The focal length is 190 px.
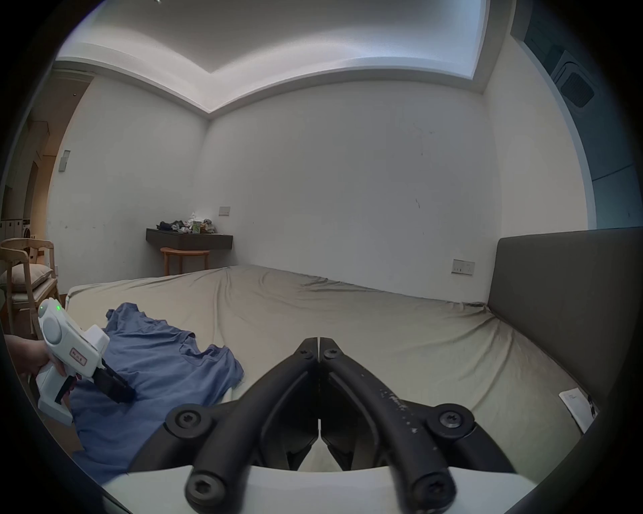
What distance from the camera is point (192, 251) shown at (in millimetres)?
1284

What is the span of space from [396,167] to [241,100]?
193.4cm

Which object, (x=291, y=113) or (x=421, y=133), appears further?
(x=291, y=113)

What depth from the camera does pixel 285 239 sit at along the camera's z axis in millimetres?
1546

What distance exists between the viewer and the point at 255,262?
5.480 feet

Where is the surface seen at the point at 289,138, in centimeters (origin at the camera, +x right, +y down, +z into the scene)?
(-29.3, -108.3, 150.0)

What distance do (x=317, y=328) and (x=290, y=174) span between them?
1316 mm

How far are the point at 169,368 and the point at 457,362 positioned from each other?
757 mm

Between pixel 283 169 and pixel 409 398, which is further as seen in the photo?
pixel 283 169

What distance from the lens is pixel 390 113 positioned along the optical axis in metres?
1.19

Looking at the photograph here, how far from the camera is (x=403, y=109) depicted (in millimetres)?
1148

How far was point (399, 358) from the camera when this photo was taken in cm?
47.5

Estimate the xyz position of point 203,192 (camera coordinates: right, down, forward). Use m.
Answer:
(-1.426, -0.779, 1.924)

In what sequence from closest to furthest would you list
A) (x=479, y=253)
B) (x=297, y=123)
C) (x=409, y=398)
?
(x=409, y=398) < (x=479, y=253) < (x=297, y=123)

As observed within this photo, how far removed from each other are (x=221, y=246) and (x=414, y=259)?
5.372 feet

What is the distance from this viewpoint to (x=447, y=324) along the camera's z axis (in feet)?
2.38

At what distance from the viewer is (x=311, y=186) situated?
1447 mm

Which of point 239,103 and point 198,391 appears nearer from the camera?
point 198,391

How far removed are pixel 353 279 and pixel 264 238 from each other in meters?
0.84

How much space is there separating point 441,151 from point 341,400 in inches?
62.40

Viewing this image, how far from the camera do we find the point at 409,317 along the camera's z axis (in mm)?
818

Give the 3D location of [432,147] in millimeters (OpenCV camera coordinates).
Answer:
(826, -816, 1101)

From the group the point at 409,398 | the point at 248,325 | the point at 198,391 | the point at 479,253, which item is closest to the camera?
the point at 198,391
